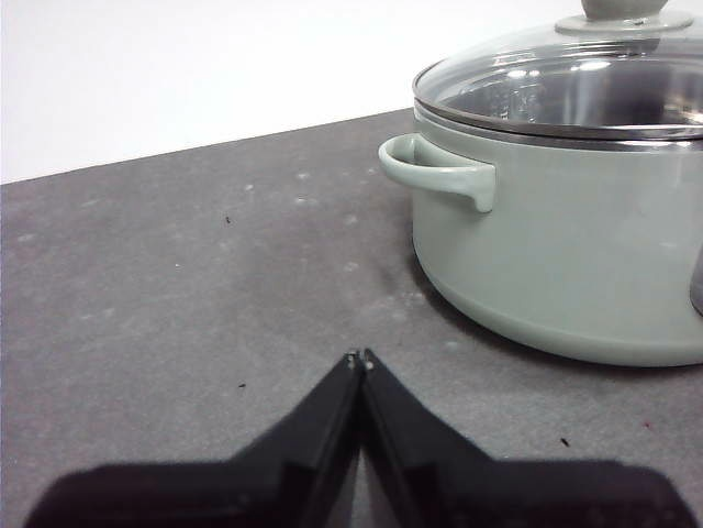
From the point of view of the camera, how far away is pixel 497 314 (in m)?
0.280

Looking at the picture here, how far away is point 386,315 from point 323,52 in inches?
20.76

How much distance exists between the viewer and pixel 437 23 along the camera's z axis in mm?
757

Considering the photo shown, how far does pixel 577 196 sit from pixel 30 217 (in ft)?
1.965

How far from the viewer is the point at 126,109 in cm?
70.8

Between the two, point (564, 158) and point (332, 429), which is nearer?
point (332, 429)

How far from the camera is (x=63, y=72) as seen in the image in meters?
0.663

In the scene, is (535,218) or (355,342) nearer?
(535,218)

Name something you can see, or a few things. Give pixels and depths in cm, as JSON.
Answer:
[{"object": "steamer", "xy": [559, 230], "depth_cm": 23.3}]

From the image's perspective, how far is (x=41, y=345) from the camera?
360 millimetres

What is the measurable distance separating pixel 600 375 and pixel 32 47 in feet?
2.442

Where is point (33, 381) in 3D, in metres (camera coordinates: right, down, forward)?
(-0.214, 0.076, 0.329)

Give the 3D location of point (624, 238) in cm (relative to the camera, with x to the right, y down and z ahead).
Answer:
(11.6, -1.2, 22.1)

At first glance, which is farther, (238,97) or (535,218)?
(238,97)

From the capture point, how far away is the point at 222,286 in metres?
0.402

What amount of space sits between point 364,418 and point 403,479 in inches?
1.48

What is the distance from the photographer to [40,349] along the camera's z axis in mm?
358

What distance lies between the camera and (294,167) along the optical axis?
0.620 metres
